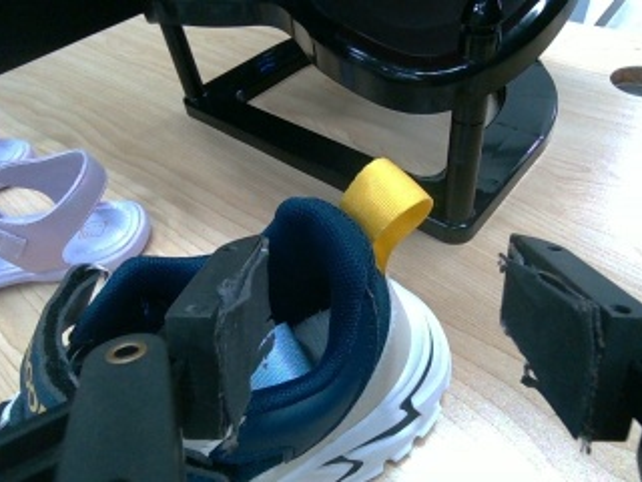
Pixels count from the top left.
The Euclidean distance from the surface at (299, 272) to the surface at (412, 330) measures 0.050 m.
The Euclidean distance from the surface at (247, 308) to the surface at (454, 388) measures 0.140 m.
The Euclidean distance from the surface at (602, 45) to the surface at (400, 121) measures 0.210 m.
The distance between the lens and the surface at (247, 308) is 0.084 m.
